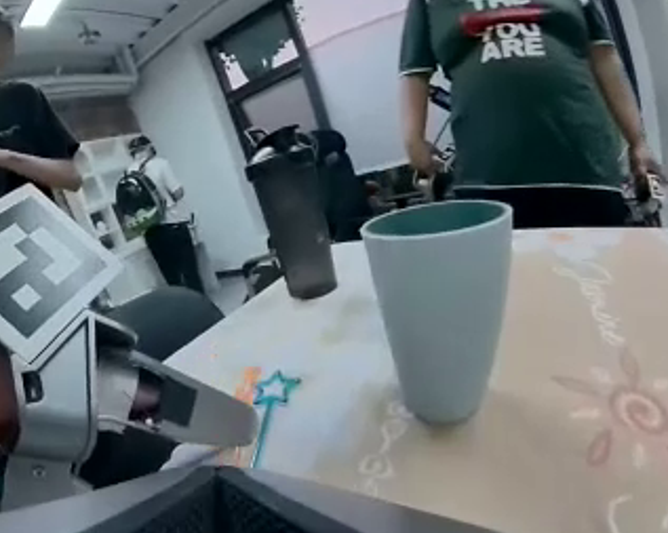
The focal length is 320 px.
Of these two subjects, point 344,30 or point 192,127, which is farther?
point 192,127

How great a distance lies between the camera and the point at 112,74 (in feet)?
8.451

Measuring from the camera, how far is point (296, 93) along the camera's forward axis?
3002mm

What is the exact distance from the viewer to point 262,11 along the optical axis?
8.892 feet

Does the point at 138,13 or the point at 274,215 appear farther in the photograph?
the point at 138,13

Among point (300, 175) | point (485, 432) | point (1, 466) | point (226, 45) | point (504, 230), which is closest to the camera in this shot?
point (1, 466)

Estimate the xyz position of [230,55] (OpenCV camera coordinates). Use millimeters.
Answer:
(-914, -2234, 2969)

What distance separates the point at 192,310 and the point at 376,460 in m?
0.686

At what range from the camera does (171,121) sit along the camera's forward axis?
309.0 cm

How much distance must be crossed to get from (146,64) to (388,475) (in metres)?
4.154

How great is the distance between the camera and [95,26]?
206.2 cm

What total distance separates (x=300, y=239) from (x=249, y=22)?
343.8 cm

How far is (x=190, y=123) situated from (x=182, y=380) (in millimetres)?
3584

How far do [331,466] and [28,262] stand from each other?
0.197 meters

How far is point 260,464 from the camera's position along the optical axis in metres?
0.182

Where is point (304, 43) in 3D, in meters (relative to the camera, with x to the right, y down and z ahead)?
(-0.144, -2.073, 2.764)

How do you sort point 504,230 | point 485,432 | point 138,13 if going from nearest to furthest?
point 504,230
point 485,432
point 138,13

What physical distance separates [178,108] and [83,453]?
3750 millimetres

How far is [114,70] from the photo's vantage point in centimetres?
281.8

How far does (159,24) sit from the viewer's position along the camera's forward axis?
2581 millimetres

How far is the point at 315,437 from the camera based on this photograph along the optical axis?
202mm

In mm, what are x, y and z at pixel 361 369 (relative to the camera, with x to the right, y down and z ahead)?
(26, 85, 268)

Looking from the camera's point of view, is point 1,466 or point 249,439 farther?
point 249,439
